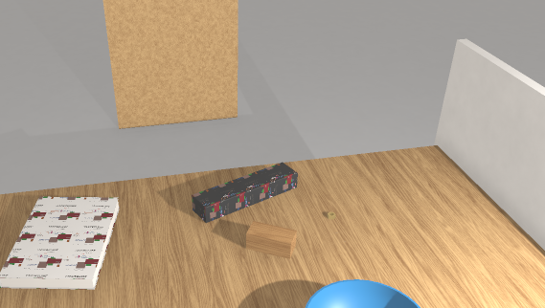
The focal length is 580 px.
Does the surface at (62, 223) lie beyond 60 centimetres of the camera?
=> yes
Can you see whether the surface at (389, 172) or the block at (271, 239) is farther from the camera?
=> the surface at (389, 172)
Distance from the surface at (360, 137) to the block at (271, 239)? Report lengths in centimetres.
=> about 176.5 centimetres
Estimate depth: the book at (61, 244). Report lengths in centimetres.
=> about 89.6 centimetres
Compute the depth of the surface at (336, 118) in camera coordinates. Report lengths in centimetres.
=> about 277.8 centimetres
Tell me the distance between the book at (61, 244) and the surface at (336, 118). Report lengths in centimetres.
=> about 201.2 centimetres
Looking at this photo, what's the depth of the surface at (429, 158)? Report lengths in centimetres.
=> about 121.3 centimetres
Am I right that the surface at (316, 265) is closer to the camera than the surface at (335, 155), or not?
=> yes
